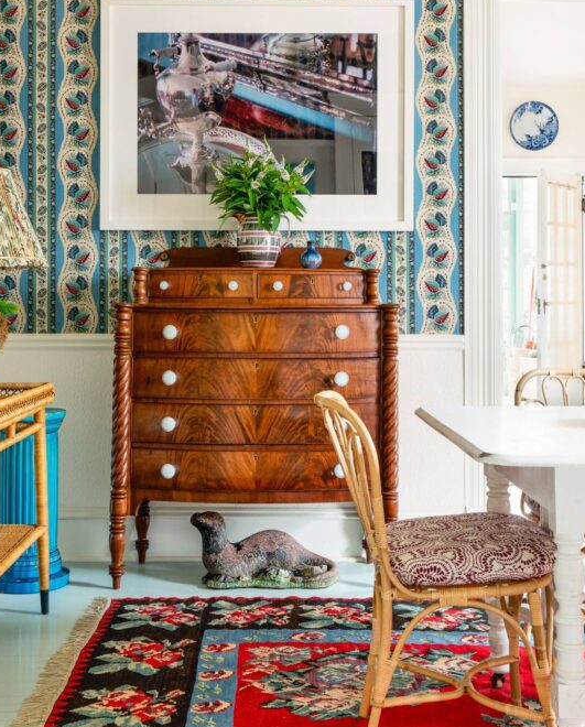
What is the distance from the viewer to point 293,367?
3.91 meters

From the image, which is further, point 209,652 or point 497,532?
point 209,652

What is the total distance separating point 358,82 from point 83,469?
2192mm

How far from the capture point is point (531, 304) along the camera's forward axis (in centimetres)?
1002

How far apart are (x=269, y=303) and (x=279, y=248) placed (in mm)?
333

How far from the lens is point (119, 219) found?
4.36m

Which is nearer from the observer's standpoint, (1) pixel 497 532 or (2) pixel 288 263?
(1) pixel 497 532

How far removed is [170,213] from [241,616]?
188cm

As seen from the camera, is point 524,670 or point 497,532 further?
point 524,670

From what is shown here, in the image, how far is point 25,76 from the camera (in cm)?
437

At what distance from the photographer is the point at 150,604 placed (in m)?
3.60

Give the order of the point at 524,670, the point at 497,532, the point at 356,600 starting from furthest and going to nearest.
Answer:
1. the point at 356,600
2. the point at 524,670
3. the point at 497,532

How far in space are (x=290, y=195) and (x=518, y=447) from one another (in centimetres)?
227

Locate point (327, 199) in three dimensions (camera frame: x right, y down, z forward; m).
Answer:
(0.16, -0.75, 4.39)

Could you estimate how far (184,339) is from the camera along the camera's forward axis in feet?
12.8

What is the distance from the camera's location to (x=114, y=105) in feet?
14.3

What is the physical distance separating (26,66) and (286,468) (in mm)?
2197

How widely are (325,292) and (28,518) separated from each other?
5.02 ft

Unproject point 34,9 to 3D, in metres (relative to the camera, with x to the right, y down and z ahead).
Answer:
(-1.18, -1.61, 4.38)

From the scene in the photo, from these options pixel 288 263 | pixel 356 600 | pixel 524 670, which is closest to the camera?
pixel 524 670

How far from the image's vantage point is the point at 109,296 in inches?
172

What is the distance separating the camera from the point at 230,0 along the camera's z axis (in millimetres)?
4355

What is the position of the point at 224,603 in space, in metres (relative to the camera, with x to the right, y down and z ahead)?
(-0.26, 0.91, 3.61)
